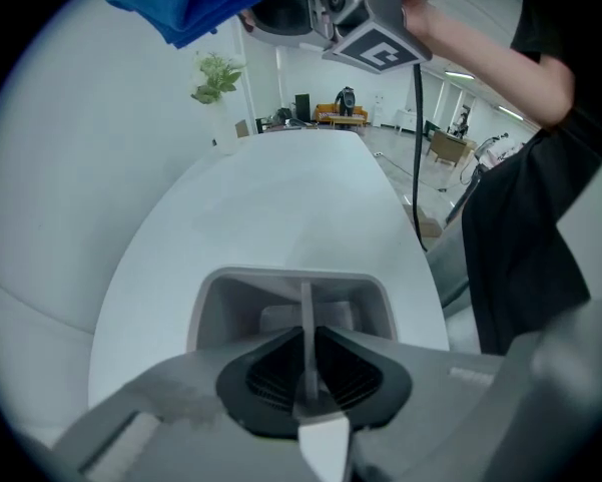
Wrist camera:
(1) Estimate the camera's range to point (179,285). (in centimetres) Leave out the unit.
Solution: 17.1
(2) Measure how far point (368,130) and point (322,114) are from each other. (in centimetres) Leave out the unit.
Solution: 140.6
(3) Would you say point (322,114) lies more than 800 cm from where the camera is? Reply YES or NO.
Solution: NO
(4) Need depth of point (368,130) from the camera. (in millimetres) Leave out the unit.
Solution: 3607
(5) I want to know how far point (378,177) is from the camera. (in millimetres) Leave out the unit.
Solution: 288
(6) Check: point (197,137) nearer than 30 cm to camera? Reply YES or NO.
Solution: NO
